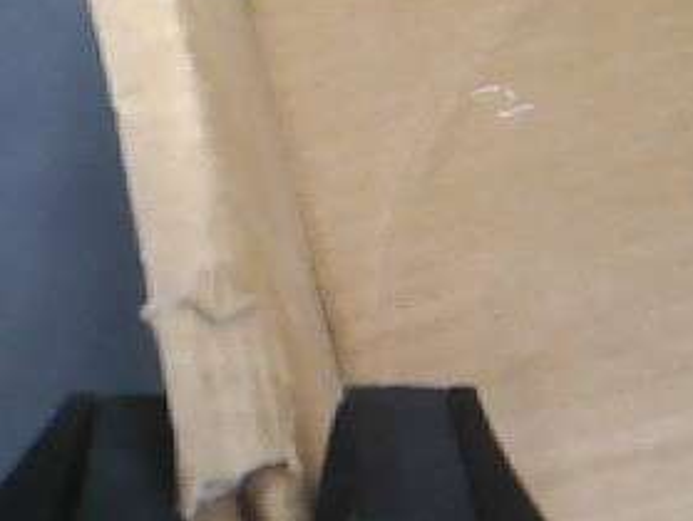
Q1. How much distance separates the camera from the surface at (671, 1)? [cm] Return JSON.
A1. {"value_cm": 31.0}

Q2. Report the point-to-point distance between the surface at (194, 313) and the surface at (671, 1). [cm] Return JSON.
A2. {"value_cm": 24.1}

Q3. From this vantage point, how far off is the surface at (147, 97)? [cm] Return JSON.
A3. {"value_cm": 10.6}

